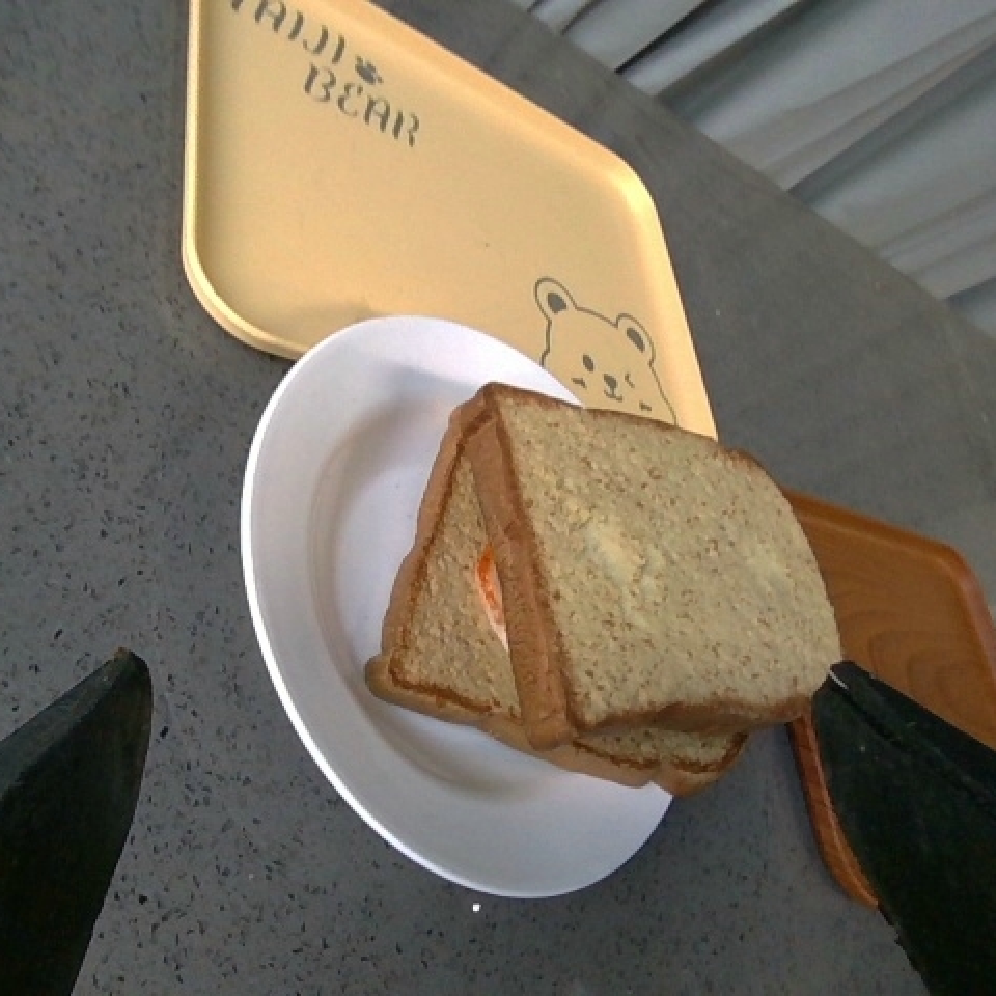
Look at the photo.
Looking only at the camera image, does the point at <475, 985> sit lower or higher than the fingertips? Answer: lower
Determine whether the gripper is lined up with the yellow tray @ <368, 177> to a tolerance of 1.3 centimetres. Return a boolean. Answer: false
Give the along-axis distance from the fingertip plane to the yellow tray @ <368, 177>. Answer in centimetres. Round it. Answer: 31 centimetres
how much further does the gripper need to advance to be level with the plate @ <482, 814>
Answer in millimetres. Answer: 94 millimetres
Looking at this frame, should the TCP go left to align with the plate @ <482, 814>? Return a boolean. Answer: false
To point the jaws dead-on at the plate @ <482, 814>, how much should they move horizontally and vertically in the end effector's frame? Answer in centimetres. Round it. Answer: right 2 centimetres, down 14 centimetres
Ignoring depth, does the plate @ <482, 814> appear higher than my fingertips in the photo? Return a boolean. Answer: false
